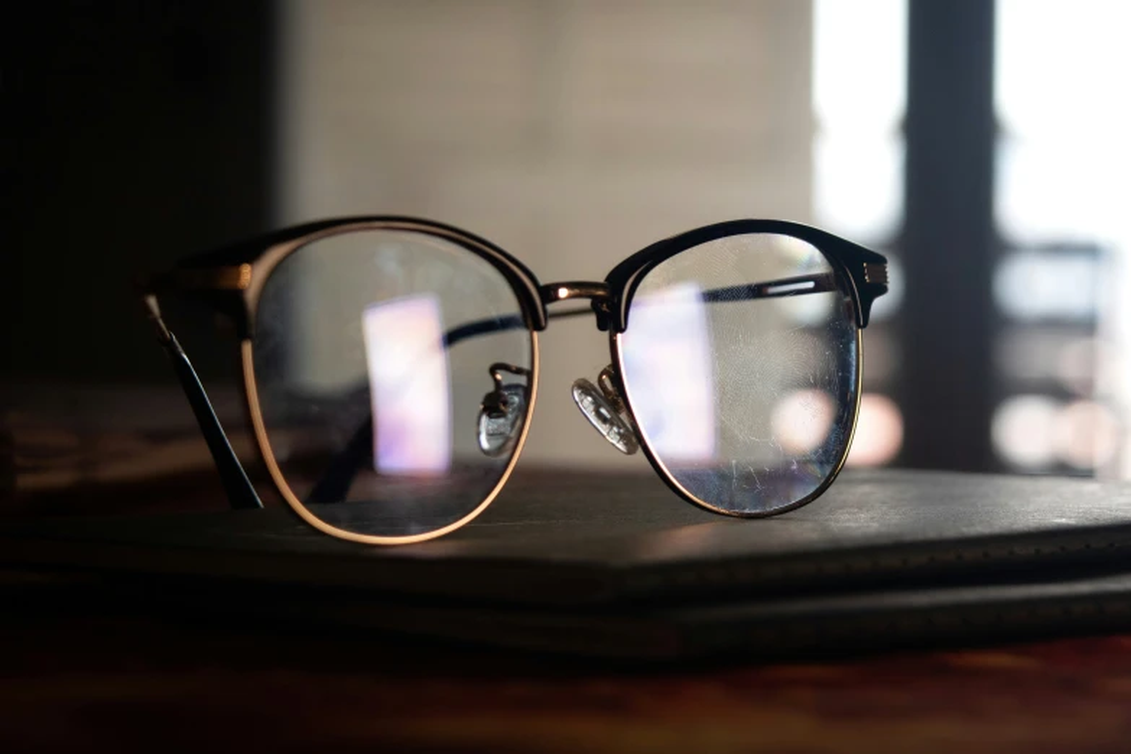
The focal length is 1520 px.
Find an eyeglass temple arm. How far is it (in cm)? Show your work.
Pixel: (364, 434)
Edge pixels: (308, 499), (828, 273)
Size in pixels = sqrt((828 - 308)**2 + (499 - 273)**2) = 567 px
True size ~ 9.3 cm
Depth = focal length * true size / size in pixels = 1520 * 9.3 / 567 = 24.9 cm
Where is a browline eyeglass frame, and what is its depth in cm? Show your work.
Pixel: (607, 302)
Edge pixels: (168, 354), (884, 291)
Size in pixels = sqrt((884 - 168)**2 + (354 - 291)**2) = 719 px
True size ~ 11.9 cm
Depth = focal length * true size / size in pixels = 1520 * 11.9 / 719 = 25.2 cm
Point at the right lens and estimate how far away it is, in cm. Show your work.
Pixel: (392, 379)
Edge pixels: (369, 231), (415, 535)
Size in pixels = sqrt((415 - 369)**2 + (535 - 231)**2) = 307 px
True size ~ 5.0 cm
Depth = focal length * true size / size in pixels = 1520 * 5.0 / 307 = 24.8 cm
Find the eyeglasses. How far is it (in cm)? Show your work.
Pixel: (461, 367)
Edge pixels: (178, 373), (860, 361)
Size in pixels = sqrt((860 - 178)**2 + (373 - 361)**2) = 682 px
True size ~ 11.4 cm
Depth = focal length * true size / size in pixels = 1520 * 11.4 / 682 = 25.4 cm
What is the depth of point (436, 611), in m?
0.190
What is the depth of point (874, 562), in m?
0.196
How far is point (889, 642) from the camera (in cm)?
19.1
